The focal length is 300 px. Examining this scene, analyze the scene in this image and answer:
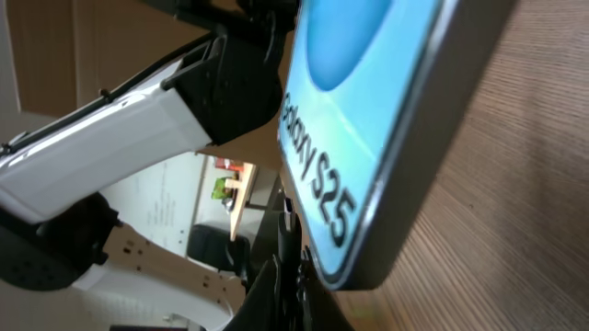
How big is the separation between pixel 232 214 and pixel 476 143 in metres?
2.406

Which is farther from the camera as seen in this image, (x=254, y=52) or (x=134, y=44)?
(x=134, y=44)

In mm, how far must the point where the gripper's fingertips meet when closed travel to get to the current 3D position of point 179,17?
157

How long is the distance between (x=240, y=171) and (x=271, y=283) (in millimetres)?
2412

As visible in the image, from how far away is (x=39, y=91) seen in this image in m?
0.667

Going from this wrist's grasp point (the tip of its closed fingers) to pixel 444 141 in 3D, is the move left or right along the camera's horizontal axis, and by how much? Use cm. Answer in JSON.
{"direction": "right", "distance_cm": 1.8}

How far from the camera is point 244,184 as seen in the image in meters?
2.268

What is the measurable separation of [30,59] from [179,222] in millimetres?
2300

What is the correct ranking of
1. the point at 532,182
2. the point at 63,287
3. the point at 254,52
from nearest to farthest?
1. the point at 254,52
2. the point at 532,182
3. the point at 63,287

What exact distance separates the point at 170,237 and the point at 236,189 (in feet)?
2.935

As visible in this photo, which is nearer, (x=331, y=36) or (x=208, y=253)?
(x=331, y=36)

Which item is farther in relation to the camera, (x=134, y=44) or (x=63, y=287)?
(x=134, y=44)

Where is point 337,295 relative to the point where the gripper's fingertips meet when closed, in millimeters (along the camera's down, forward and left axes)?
(171, 373, -72)

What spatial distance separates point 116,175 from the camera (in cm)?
23.4

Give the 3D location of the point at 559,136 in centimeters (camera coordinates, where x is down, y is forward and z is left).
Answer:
(-2.0, 21.2, -19.1)

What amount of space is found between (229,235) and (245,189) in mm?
744

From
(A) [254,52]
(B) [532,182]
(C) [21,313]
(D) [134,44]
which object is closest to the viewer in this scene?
(A) [254,52]

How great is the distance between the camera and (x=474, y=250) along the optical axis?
0.258 meters

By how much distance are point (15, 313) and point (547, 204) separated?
333.4cm

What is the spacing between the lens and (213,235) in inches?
107.31

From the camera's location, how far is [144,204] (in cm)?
262.8

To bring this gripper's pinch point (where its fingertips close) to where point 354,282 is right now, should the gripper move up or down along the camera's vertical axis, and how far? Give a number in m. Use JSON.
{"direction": "up", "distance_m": 0.016}

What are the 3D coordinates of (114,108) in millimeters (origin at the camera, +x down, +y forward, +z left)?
(-38, 204, 122)

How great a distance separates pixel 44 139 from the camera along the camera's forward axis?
8.81 inches

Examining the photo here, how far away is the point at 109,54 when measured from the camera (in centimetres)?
66.4

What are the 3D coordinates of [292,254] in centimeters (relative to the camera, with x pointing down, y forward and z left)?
(2.7, 9.1, 0.0)

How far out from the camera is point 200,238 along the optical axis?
2.724 metres
